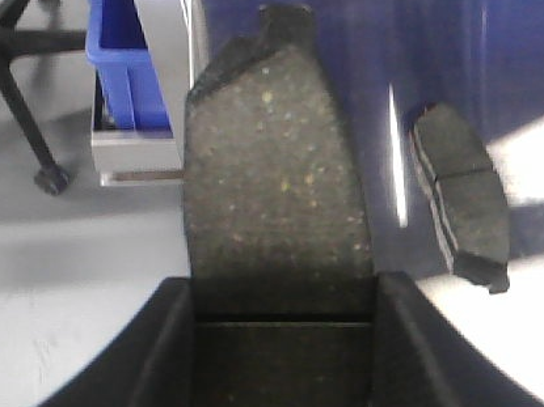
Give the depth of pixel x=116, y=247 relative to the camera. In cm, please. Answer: Roughly 122.7 cm from the viewpoint.
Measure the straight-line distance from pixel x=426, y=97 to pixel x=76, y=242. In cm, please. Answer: Looks like 97.6 cm.
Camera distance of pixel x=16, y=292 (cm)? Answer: Somewhere near 118.6 cm.
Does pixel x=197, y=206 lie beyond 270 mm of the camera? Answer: No.
